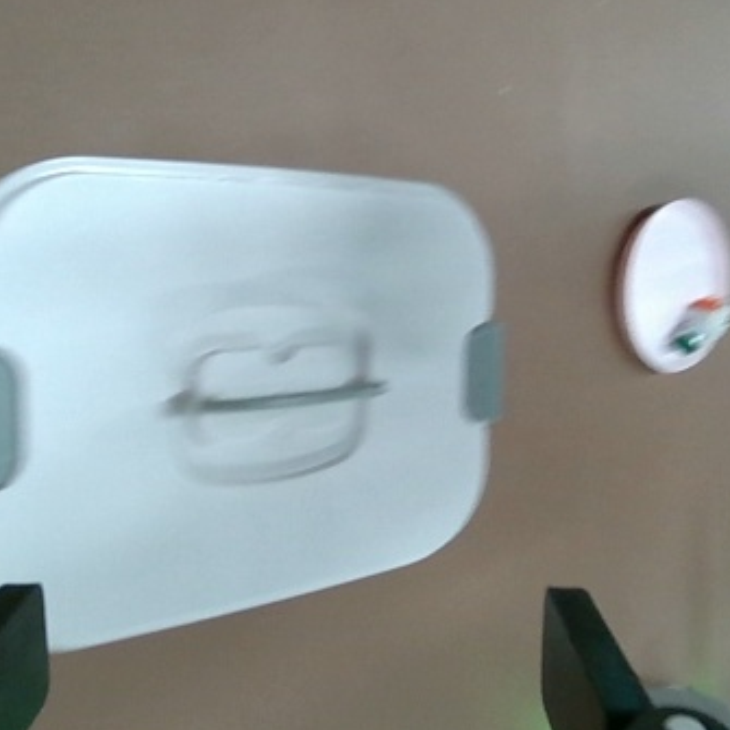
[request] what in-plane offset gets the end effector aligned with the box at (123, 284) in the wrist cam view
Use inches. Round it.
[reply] Left: 4in, up: 2in
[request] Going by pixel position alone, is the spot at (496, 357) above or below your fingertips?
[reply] Above
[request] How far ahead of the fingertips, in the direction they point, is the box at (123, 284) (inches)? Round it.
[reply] 10in
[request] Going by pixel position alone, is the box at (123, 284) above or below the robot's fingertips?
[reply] Above
